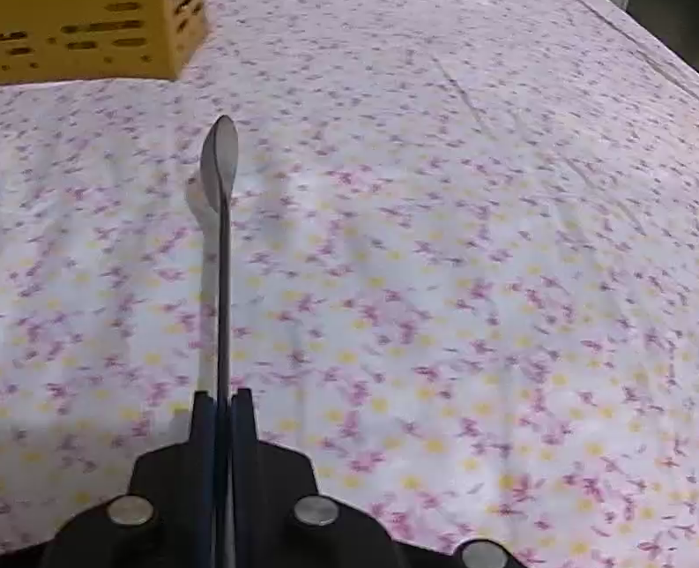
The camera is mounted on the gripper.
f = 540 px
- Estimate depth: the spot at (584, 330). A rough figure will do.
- around 167 millimeters
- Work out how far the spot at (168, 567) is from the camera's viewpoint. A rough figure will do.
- around 68 millimeters
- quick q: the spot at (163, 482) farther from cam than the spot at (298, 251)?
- no
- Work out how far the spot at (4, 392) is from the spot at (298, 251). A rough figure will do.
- around 106 millimeters
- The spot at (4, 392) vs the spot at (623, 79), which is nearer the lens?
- the spot at (4, 392)
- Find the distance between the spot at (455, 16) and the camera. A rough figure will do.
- around 329 millimeters
